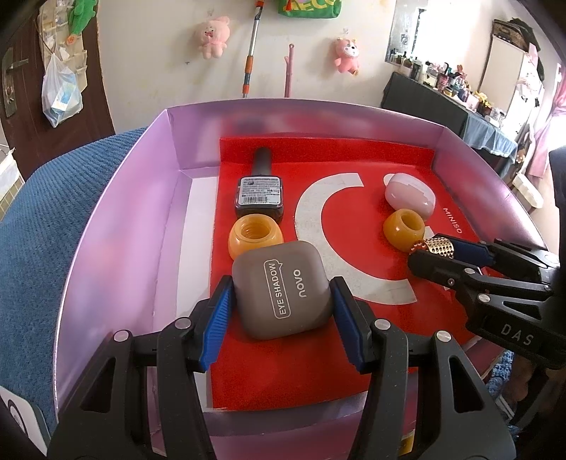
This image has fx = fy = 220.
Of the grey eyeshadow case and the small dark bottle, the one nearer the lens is the grey eyeshadow case.
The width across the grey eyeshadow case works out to 47 millimeters.
